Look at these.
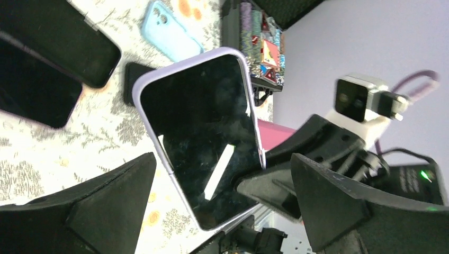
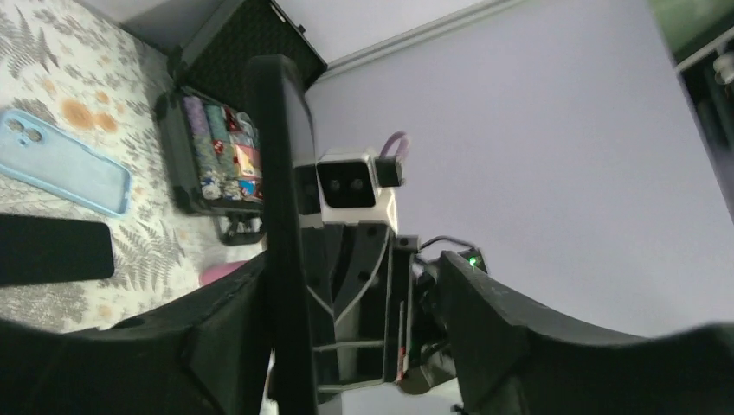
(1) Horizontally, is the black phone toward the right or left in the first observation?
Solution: left
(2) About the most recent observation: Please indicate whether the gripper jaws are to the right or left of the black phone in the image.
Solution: right
